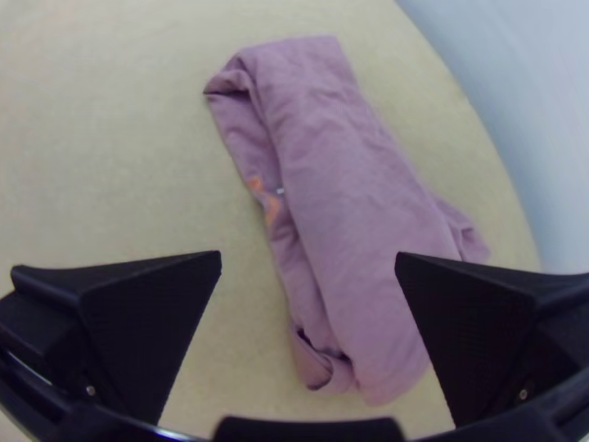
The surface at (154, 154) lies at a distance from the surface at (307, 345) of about seventeen centimetres.
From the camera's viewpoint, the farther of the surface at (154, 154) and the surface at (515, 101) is the surface at (515, 101).
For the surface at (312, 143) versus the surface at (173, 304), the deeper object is the surface at (312, 143).
